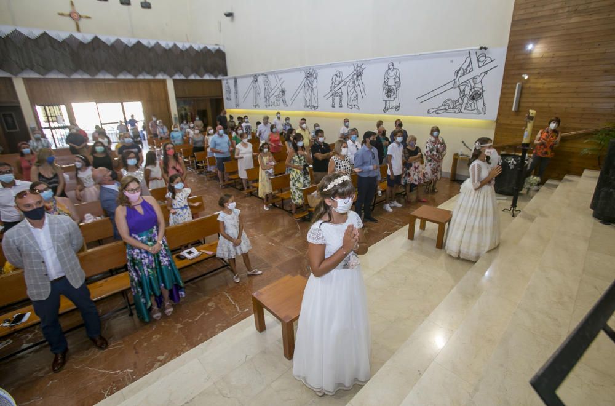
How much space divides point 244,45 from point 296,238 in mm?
13414

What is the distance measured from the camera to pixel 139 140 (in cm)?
1170

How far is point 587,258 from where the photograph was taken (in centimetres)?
319

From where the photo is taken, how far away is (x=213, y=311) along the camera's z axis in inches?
146

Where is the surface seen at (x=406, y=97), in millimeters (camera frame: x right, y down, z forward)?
(3023, -3230, 9039)

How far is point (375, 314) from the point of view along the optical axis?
3.27 m

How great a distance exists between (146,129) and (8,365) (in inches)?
577

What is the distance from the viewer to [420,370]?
238 centimetres

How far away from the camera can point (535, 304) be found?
2584 millimetres

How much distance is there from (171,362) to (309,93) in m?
11.2

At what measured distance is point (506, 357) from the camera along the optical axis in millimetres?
2082

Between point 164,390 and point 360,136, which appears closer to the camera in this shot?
point 164,390

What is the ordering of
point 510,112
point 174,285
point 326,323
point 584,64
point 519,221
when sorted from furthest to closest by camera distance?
point 510,112 > point 584,64 > point 519,221 > point 174,285 > point 326,323

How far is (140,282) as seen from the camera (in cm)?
341

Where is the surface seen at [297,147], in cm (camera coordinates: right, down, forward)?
(-21, -112, 602)

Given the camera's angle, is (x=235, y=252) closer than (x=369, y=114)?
Yes

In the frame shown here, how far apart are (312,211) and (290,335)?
3605mm

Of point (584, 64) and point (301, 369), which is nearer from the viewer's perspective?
point (301, 369)

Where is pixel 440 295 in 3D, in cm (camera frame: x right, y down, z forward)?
(161, 112, 358)

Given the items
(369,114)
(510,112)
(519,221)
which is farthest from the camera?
(369,114)

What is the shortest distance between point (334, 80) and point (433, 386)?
10.7m

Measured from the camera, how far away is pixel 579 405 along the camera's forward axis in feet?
5.72

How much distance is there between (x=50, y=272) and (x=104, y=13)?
1757 centimetres
